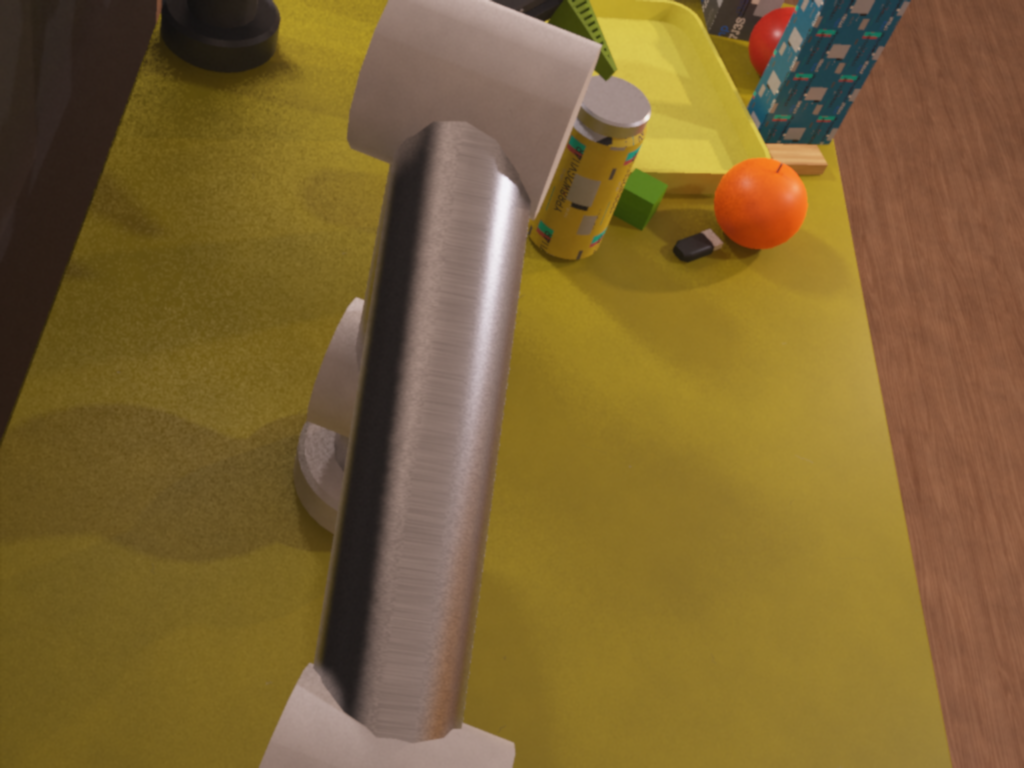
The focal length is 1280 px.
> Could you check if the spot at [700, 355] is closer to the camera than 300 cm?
yes
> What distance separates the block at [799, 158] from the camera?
125.1 cm
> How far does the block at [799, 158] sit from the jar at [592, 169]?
32.2 cm
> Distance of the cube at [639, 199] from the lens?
112.9 cm
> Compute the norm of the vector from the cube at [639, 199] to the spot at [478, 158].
58.0 cm
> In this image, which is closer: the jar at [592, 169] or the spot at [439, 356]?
the spot at [439, 356]
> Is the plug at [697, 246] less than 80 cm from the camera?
no
